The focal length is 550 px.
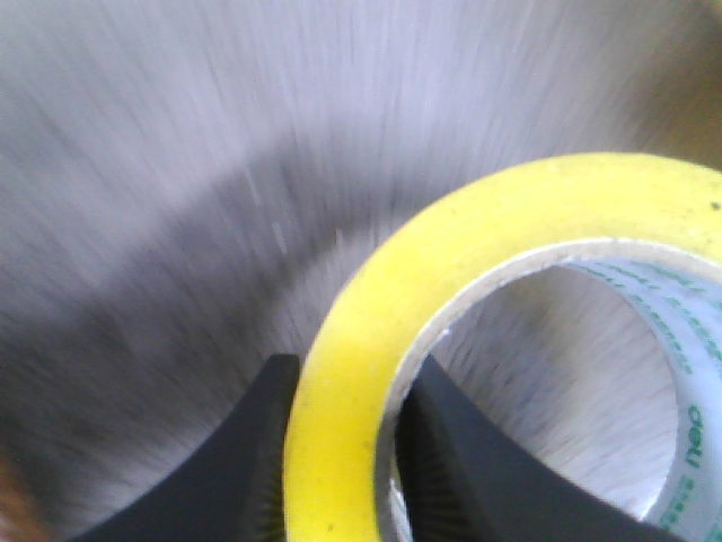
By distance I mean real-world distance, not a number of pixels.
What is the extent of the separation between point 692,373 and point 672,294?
0.028m

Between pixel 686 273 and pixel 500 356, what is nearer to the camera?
pixel 686 273

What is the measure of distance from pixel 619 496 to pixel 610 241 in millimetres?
146

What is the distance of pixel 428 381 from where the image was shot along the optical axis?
0.091 m

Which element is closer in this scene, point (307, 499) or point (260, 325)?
point (307, 499)

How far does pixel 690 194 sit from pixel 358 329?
5.6 cm

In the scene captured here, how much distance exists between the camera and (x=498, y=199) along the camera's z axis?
8.7cm

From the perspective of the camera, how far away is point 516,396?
195mm

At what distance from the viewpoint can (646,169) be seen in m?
0.087

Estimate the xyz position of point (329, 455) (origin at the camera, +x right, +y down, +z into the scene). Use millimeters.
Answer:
(-5, 31, 83)

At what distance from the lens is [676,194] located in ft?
0.285

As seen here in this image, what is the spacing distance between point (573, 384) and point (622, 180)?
0.128m

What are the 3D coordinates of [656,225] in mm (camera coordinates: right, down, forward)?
(45, -3, 86)

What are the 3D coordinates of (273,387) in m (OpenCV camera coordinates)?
(-0.015, 0.024, 0.093)

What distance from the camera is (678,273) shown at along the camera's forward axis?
9.1 cm

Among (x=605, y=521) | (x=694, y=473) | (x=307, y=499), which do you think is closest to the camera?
(x=605, y=521)

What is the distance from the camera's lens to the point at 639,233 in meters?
0.086

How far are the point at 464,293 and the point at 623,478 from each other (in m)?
0.149

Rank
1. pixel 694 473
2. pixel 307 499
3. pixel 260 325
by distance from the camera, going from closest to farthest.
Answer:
pixel 307 499
pixel 694 473
pixel 260 325

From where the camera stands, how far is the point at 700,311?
4.20 inches

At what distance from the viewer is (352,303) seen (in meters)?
0.086

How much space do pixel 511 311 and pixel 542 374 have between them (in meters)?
0.024
